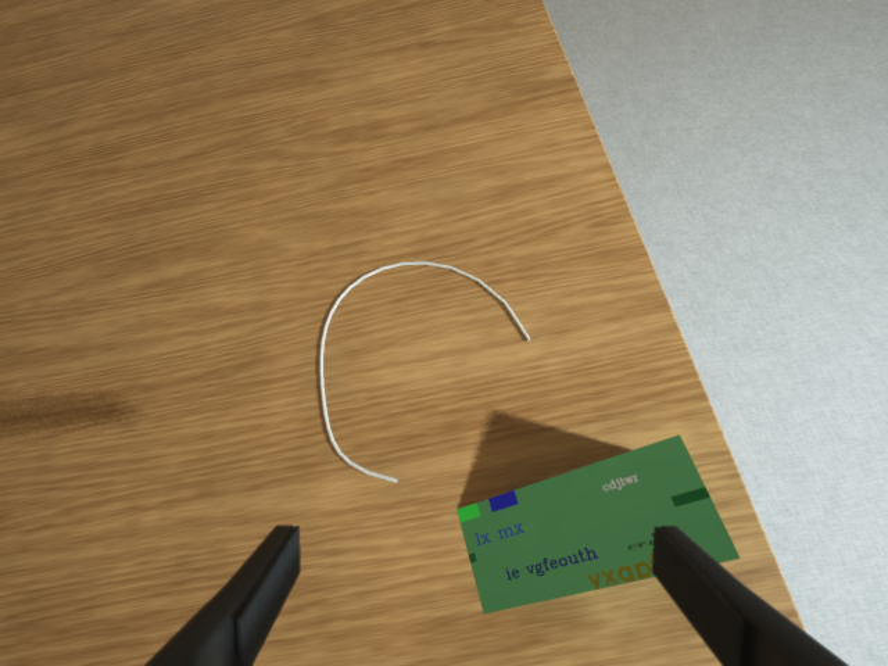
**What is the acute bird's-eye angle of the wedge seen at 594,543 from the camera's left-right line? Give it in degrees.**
15°

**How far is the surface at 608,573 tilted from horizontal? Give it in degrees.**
26°

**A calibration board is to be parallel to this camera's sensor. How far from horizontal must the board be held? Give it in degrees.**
25°

